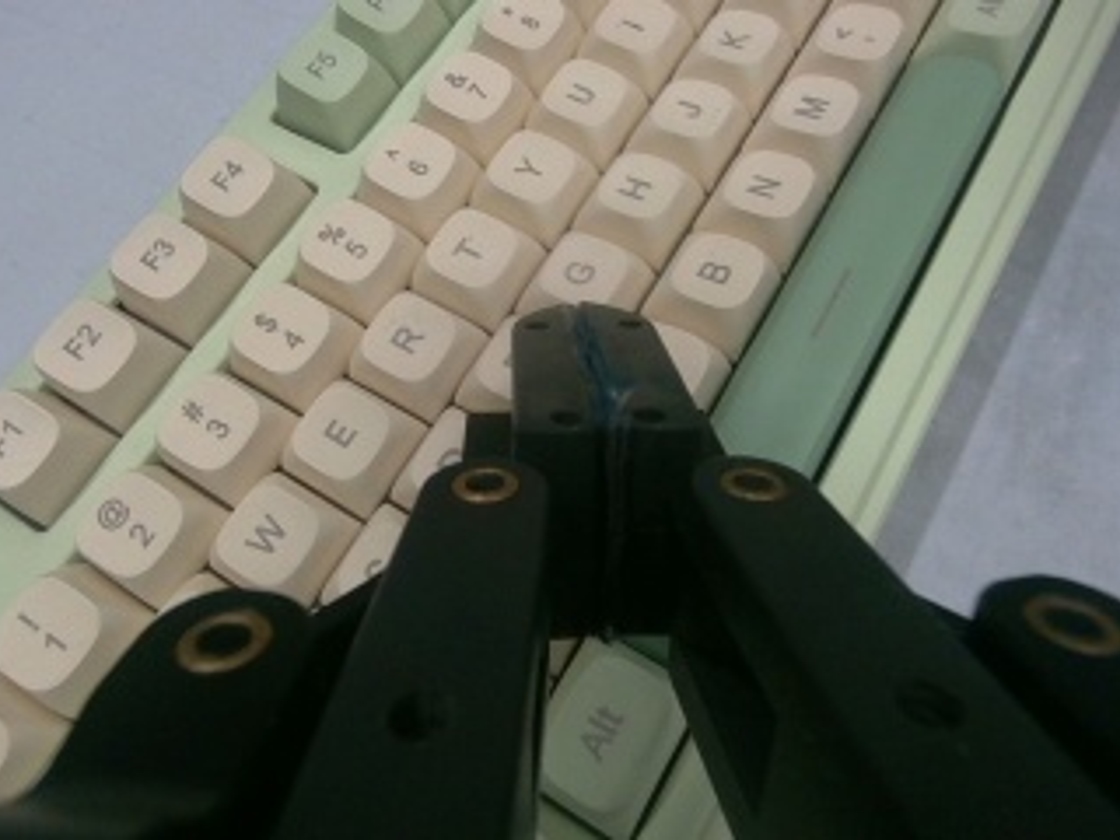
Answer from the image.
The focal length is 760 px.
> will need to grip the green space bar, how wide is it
1.7cm
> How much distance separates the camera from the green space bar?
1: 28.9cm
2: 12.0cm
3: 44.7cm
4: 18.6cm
2
